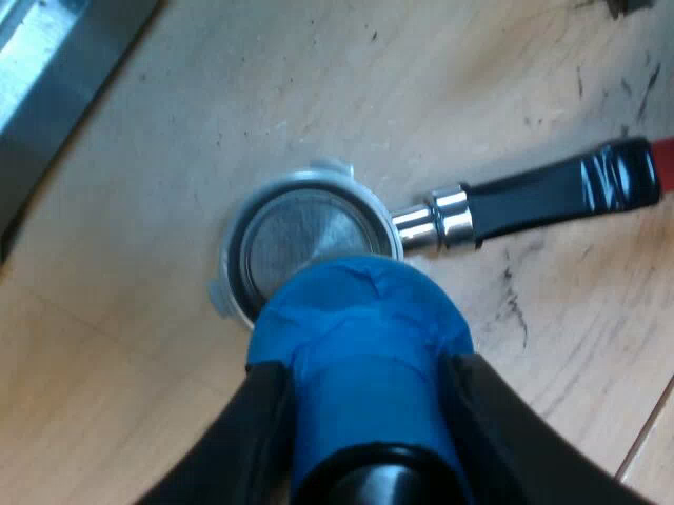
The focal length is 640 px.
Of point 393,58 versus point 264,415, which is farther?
point 393,58

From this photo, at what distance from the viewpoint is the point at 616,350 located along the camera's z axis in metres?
0.259

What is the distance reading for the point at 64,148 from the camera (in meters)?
0.233

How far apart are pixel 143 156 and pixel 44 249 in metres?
0.049

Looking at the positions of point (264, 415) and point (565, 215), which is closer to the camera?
point (264, 415)

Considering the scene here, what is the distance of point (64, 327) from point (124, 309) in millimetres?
21

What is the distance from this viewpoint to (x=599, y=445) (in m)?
0.257

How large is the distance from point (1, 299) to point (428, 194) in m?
0.161

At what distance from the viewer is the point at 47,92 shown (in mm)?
190

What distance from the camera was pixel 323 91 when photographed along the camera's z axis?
0.246 metres

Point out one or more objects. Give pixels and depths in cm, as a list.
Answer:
- metal holder (305, 250): 22.3 cm
- blue tamper (358, 305): 12.9 cm
- bench (126, 358): 23.4 cm

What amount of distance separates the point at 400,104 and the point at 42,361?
163mm

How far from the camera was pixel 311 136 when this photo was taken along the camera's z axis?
0.245 meters

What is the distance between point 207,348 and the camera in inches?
9.36

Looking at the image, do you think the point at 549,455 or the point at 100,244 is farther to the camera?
the point at 100,244

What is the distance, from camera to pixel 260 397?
9.9 centimetres

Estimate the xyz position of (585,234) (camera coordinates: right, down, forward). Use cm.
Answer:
(9.6, -1.4, 25.8)

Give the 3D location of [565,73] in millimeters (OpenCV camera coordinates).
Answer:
(88, -79, 259)
